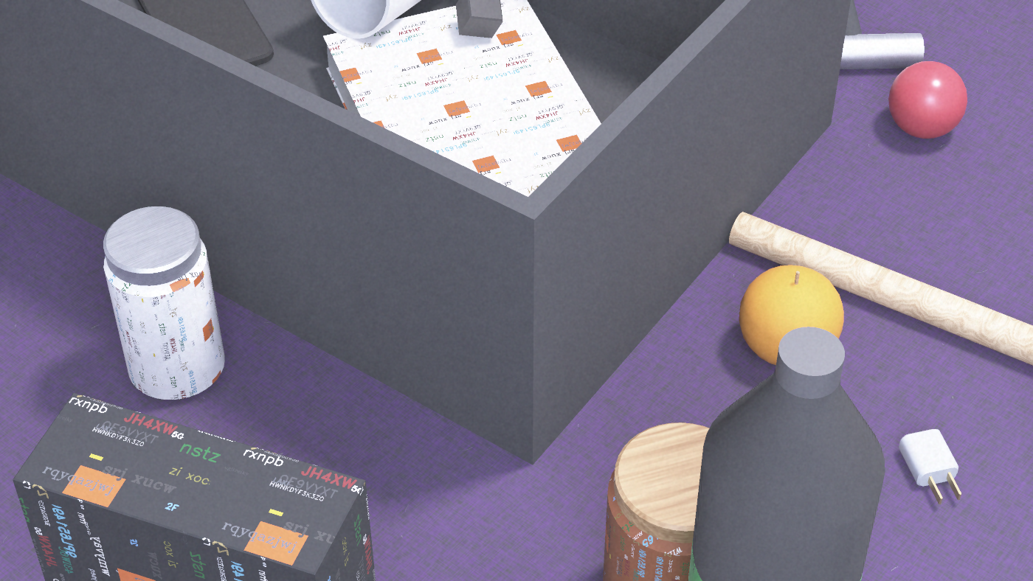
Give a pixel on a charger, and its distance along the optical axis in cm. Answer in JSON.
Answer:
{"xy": [930, 461], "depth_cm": 118.3}

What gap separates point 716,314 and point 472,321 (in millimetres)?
224

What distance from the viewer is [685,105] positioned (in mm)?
1160

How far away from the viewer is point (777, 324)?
121.6 centimetres

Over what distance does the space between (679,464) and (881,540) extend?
18.7 cm

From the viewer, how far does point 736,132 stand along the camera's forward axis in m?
1.257

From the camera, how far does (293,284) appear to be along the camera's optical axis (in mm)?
1240

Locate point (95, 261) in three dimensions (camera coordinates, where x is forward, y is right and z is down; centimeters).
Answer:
(132.9, -29.8, -2.1)

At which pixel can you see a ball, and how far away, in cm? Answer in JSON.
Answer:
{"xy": [927, 99], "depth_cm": 137.5}

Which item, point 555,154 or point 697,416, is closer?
point 697,416

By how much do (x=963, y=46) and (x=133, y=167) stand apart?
0.662 meters

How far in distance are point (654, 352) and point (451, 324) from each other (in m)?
0.175

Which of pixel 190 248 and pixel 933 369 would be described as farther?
pixel 933 369

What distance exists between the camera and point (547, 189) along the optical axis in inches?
41.70

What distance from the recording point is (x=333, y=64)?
4.728 feet

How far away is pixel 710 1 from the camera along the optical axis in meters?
1.404

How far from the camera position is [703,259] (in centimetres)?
131.2

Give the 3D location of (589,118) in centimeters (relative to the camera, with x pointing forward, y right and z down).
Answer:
(137.9, 5.3, -12.7)

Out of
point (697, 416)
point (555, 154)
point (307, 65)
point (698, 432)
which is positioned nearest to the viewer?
point (698, 432)
